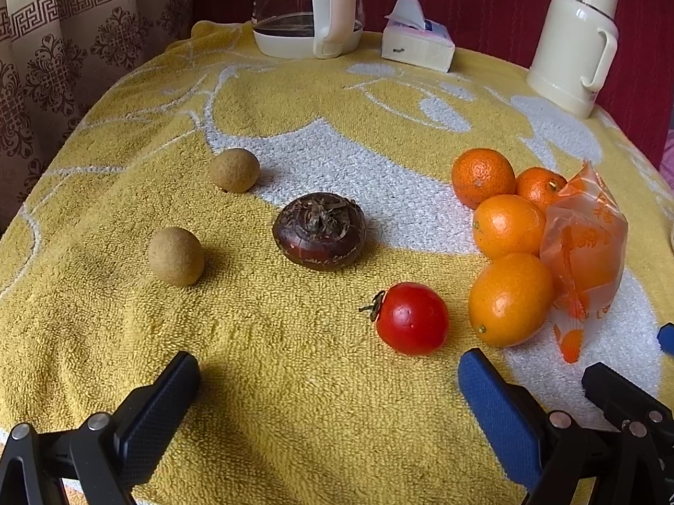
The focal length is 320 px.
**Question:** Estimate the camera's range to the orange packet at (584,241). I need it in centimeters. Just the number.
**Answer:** 10.1

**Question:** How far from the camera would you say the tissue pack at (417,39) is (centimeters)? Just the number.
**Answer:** 32.0

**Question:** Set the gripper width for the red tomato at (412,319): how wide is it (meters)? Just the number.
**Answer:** 0.027

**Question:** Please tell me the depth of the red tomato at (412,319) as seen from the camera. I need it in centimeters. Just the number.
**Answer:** 11.0

